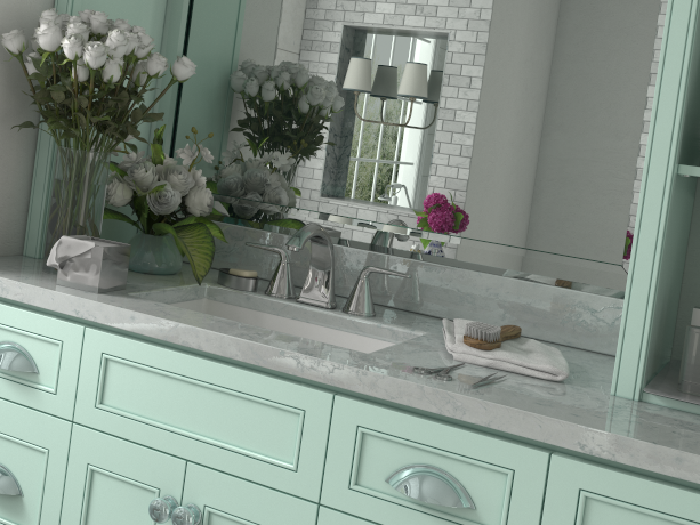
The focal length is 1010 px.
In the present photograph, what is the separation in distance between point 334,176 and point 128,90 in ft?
1.99

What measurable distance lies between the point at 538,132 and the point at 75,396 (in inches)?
49.0

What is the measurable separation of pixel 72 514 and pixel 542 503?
3.35 feet

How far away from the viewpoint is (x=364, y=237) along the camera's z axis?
8.72ft

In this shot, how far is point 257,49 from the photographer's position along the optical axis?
2776 millimetres

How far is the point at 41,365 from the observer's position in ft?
7.33

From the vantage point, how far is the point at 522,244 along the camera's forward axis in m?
2.51

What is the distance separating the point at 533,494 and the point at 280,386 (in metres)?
0.50

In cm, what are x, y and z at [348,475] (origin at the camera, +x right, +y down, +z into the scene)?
(0, 39, 193)

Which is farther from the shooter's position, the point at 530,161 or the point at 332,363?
the point at 530,161

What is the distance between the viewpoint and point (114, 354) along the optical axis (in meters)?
2.14

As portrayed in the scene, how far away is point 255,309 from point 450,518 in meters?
0.87

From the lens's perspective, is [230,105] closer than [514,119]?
No

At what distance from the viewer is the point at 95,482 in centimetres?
219

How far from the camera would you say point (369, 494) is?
1926 millimetres

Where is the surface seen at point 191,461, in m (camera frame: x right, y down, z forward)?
(-0.32, 0.40, 2.08)

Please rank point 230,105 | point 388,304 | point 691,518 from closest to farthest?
1. point 691,518
2. point 388,304
3. point 230,105

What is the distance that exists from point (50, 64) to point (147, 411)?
86cm

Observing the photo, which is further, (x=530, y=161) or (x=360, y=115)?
(x=360, y=115)

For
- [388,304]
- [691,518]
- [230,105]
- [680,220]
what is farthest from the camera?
[230,105]

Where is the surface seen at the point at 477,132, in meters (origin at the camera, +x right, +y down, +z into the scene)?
(0.32, -0.32, 2.54)

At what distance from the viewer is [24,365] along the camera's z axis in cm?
223

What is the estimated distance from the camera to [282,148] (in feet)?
9.05
